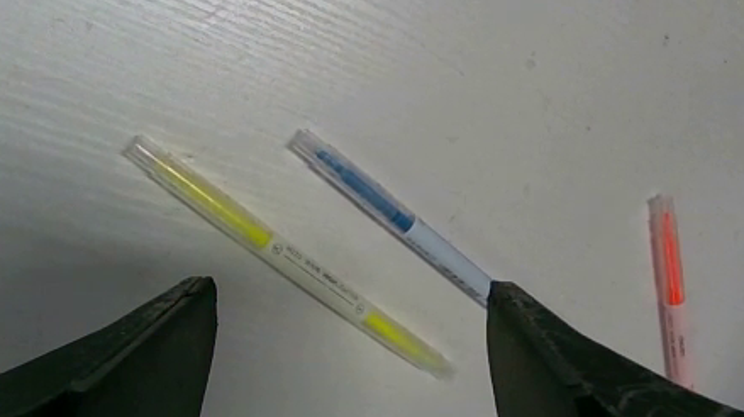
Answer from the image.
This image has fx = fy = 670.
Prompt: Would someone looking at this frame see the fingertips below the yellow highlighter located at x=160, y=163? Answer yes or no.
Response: Yes

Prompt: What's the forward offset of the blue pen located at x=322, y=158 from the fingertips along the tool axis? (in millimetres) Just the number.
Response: 81

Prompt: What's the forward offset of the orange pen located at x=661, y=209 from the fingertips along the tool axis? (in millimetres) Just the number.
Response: 115

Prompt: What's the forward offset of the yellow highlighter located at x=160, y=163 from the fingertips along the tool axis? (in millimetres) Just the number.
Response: 63

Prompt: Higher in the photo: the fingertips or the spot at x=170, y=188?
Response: The spot at x=170, y=188

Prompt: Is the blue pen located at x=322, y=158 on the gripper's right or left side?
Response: left

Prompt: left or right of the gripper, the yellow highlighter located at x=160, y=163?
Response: left

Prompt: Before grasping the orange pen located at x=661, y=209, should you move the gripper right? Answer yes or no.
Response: Yes

